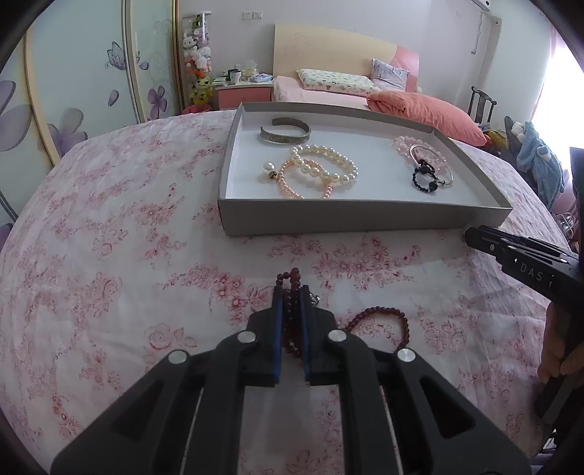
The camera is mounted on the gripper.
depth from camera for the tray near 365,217 15.6 cm
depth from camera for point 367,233 17.1 cm
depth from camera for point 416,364 5.9 cm
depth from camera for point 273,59 152.6 cm
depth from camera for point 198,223 16.5 cm
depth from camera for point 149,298 12.2 cm
